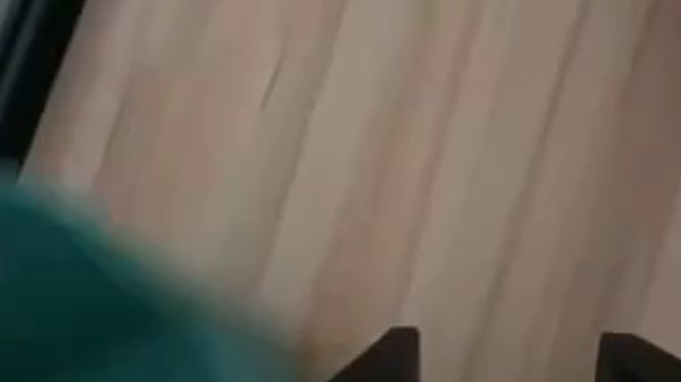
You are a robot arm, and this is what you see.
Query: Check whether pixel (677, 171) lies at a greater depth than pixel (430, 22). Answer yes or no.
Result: No.
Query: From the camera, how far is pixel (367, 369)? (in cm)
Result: 8.8
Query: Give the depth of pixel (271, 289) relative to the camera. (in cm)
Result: 29.2
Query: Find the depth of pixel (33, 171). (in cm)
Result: 35.6
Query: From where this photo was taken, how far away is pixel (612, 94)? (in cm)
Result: 25.8
